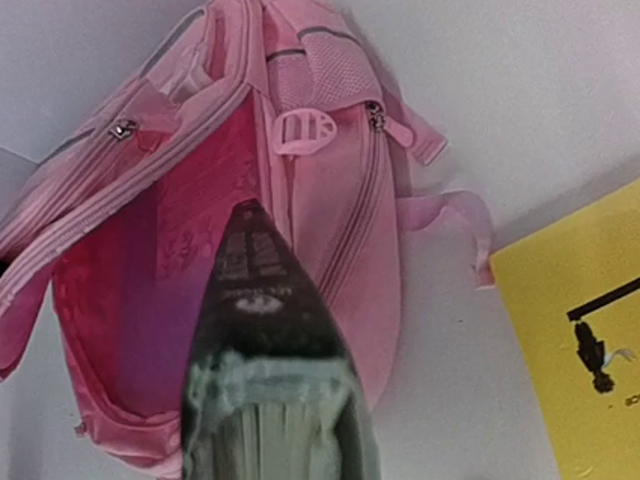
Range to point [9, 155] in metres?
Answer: 0.864
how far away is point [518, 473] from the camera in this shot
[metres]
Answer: 0.273
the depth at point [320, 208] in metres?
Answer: 0.338
